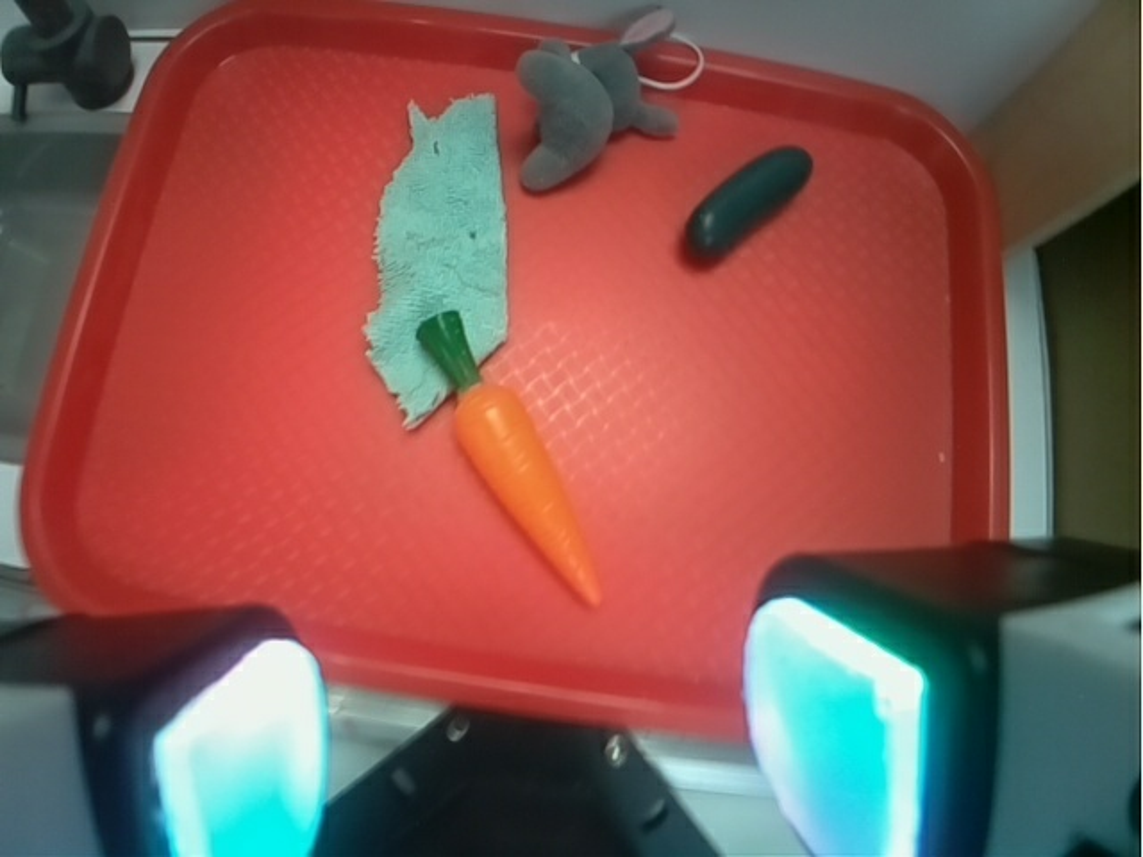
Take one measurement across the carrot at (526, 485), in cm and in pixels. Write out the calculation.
Physical size ≈ 12.8 cm
Edge pixels: (429, 318), (596, 605)
Size in the image = sqrt((596 - 429)^2 + (605 - 318)^2) = 332 px
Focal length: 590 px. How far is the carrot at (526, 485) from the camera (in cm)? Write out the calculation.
Distance from the camera = focal length * physical size / size in the image = 590 * 12.8 / 332 = 22.7 cm
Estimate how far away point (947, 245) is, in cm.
27.7
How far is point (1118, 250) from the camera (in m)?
0.237
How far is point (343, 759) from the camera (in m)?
0.224
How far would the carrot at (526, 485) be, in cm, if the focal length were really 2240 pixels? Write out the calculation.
Distance from the camera = focal length * physical size / size in the image = 2240 * 12.8 / 332 = 86.4 cm
